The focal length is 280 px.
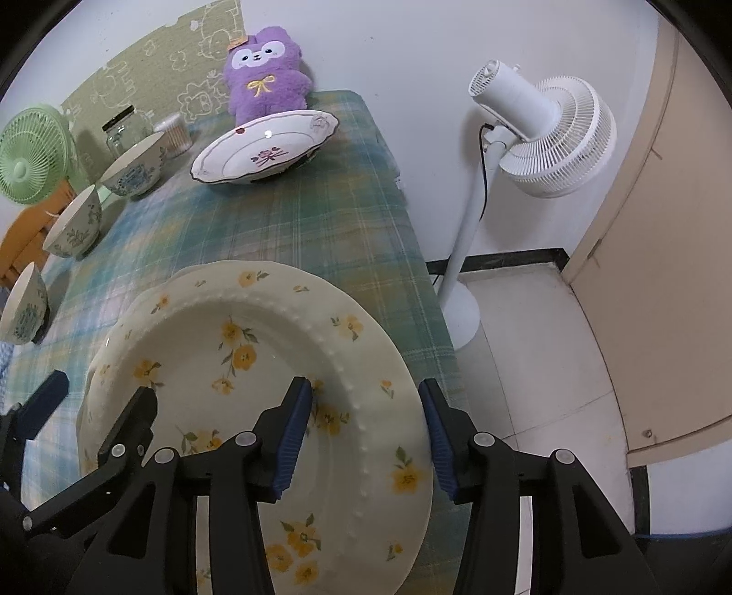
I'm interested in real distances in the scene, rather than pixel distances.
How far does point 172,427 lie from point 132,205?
0.375 metres

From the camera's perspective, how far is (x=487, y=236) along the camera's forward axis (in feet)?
2.923

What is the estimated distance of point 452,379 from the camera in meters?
0.145

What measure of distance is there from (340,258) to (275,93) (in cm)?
33.2

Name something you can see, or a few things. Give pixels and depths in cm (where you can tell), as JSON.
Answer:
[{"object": "desk", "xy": [320, 219], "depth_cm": 21.6}, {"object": "white wall", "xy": [389, 46]}, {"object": "white pedestal fan", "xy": [540, 133], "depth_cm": 34.3}, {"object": "beige door", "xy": [663, 274]}]

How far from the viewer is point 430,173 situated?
2.113 feet

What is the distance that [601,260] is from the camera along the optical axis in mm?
756

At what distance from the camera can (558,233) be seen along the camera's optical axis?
2.900 feet

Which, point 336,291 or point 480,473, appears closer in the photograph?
point 480,473

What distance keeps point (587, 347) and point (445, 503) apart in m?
1.125

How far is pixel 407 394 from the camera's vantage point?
0.105 meters

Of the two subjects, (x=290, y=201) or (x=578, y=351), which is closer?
(x=290, y=201)

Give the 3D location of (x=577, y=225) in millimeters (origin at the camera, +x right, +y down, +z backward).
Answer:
(835, -343, -830)

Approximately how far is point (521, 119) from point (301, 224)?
426mm

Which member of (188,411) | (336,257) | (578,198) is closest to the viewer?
(188,411)

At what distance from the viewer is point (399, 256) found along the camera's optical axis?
19.0 cm

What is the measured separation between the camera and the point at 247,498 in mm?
54

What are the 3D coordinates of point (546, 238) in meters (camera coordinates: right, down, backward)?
(0.724, -0.297, -0.918)
